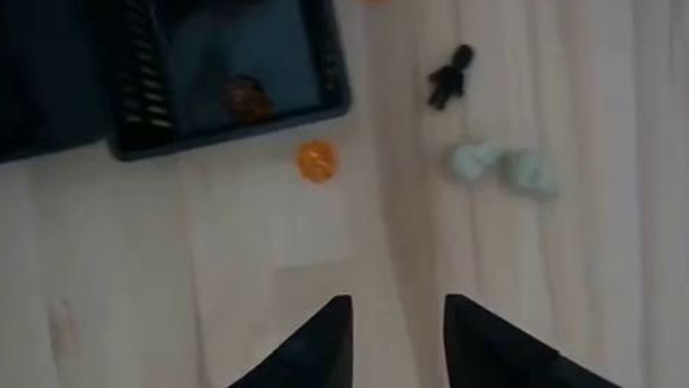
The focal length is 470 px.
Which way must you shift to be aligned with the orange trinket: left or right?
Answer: left
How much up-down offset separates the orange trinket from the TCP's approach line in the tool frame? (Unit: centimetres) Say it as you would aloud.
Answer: four centimetres up
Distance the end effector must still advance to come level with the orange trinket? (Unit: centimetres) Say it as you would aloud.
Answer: seventeen centimetres
